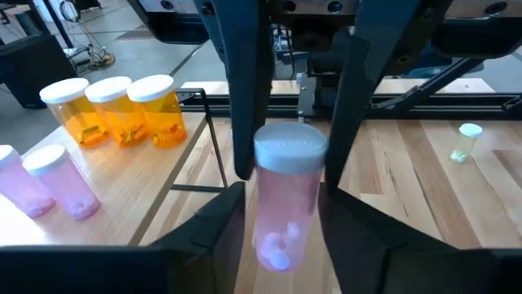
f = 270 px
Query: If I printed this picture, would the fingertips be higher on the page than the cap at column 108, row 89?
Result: No
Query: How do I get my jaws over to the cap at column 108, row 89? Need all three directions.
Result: Left: 0.166 m, up: 0.022 m, forward: 0.170 m
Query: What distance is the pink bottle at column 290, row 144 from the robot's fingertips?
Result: Approximately 0.023 m
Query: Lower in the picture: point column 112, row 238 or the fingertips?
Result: Point column 112, row 238
